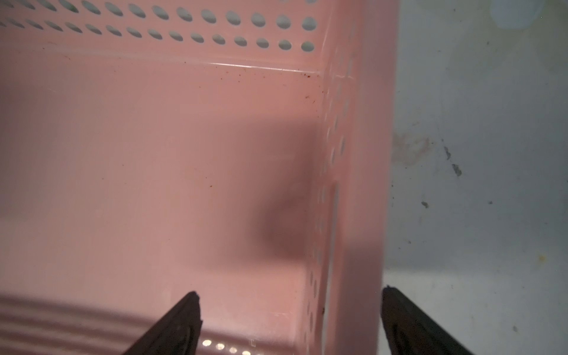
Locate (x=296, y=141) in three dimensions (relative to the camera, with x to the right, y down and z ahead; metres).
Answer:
(0.007, -0.028, 0.144)

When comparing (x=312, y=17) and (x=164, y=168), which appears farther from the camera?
(x=164, y=168)

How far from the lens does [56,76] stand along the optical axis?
0.525 ft

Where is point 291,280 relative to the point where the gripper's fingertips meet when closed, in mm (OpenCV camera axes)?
(2, 9, 37)

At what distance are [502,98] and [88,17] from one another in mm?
289

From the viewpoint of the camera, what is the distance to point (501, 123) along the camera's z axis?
140 mm

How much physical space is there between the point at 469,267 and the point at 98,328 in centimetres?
25.7

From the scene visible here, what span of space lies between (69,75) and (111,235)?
12.6cm

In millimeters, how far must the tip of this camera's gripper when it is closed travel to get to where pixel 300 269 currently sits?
39

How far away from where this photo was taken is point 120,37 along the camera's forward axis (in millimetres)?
144

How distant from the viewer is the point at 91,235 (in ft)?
0.475

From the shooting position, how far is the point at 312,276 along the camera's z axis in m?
0.121

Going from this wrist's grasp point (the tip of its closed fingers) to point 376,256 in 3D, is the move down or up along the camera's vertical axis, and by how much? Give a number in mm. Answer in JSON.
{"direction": "up", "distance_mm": 31}

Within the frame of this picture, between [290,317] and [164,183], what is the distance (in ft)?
0.405

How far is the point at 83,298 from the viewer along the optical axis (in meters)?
0.142

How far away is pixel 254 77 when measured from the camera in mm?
152

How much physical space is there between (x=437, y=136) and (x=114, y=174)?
9.29 inches

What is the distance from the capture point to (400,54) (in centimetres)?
14.8

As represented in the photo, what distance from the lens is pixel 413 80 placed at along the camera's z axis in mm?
145

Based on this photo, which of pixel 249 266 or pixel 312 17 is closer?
pixel 312 17

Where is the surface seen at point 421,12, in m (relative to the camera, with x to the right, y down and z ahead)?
(0.102, -0.121, 0.150)

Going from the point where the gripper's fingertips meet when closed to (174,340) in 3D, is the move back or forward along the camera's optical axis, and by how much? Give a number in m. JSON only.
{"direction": "back", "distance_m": 0.022}

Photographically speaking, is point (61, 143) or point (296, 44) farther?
point (61, 143)

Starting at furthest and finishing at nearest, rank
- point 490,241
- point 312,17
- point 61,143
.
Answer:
point 61,143 > point 490,241 > point 312,17

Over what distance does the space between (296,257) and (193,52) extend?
15.7 centimetres

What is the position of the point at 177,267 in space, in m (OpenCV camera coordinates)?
(-0.076, 0.055, 0.139)

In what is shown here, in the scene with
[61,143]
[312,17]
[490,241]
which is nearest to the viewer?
[312,17]
